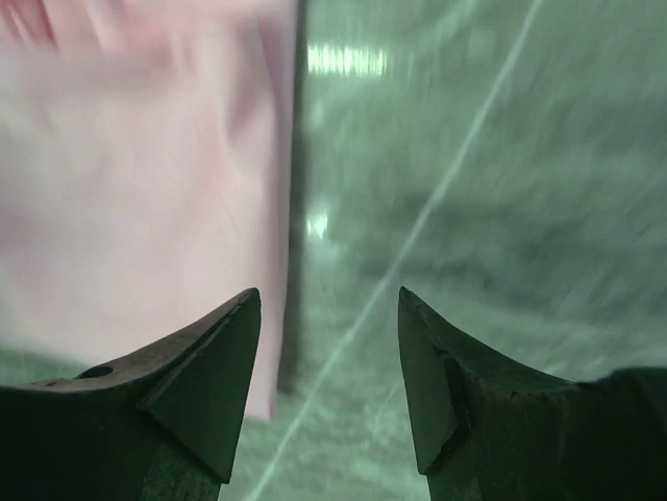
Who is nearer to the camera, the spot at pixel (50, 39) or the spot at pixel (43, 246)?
spot at pixel (50, 39)
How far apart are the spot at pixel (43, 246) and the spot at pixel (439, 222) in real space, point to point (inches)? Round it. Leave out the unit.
8
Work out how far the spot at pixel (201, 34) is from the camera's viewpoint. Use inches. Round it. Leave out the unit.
6
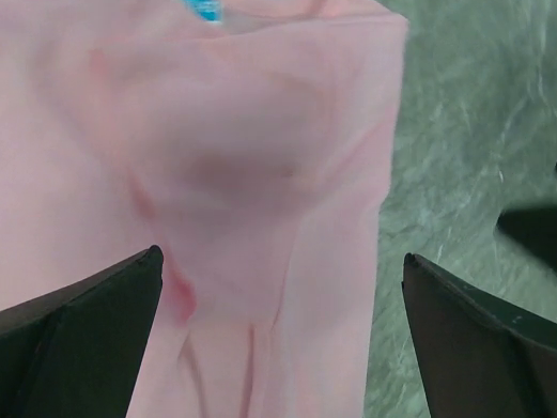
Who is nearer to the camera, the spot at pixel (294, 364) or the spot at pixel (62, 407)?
spot at pixel (62, 407)
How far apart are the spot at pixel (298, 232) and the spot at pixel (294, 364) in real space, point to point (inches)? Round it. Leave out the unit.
3
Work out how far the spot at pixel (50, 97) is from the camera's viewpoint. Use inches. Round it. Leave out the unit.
8
